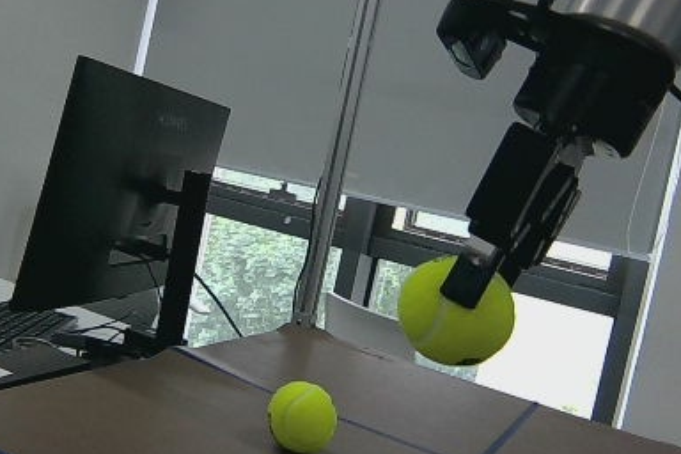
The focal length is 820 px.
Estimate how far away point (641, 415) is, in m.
2.142
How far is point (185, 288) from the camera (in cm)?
116.7
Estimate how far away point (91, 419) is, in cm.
77.6
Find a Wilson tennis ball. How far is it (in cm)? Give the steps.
Location: (456, 336)
Edge pixels: (402, 291), (510, 336)
Apparent size = √((510 − 402)² + (336 − 291)²) = 117 px
Real size ≈ 6.6 cm
Depth = focal length × real size ÷ apparent size = 820 × 6.6 ÷ 117 = 46.3 cm
